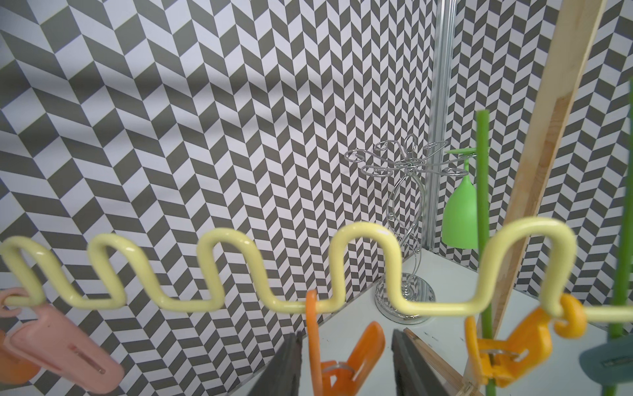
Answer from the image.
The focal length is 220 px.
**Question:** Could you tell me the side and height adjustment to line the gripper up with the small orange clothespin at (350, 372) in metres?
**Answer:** right 0.007, then down 0.022

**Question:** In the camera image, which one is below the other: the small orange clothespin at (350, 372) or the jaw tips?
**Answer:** the small orange clothespin at (350, 372)

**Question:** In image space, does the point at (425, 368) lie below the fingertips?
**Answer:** yes

